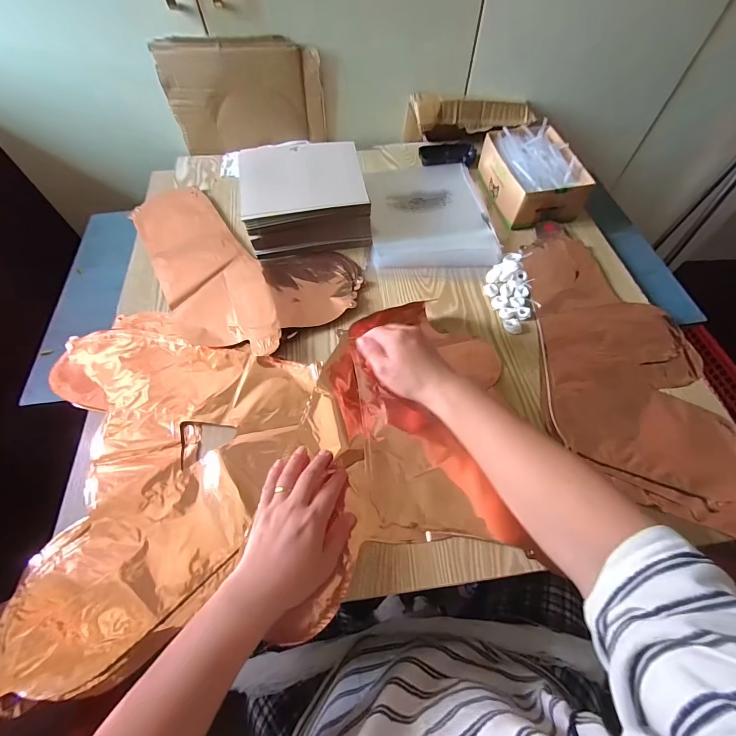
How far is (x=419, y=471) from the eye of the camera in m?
0.412

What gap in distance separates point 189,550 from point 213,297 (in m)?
0.347

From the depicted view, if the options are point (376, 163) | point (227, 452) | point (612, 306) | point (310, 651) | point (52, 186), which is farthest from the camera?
point (52, 186)

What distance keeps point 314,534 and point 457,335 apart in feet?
1.070

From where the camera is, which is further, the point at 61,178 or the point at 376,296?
the point at 61,178

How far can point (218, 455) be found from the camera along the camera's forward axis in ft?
1.372

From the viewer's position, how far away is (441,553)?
0.371m

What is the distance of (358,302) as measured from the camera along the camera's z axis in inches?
21.15

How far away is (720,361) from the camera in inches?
31.73

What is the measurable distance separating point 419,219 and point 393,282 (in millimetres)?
147

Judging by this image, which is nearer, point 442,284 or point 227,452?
point 227,452

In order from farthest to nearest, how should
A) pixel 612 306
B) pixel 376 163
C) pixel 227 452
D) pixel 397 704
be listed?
pixel 376 163 > pixel 612 306 > pixel 227 452 > pixel 397 704

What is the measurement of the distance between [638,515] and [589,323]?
320 mm

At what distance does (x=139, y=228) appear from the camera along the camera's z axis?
2.013 ft

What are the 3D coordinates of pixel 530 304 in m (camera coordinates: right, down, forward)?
(0.244, -0.096, 0.532)

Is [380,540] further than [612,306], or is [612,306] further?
[612,306]

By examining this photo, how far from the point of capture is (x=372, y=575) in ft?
1.177

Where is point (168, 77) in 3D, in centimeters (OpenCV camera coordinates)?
(-35.5, -51.7, 62.8)

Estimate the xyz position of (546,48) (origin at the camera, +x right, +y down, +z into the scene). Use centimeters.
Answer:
(36.3, -65.0, 71.8)

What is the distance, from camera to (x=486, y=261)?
575mm

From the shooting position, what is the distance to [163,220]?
2.040 feet

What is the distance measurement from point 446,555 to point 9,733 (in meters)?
0.877

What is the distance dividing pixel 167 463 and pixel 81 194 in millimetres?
878
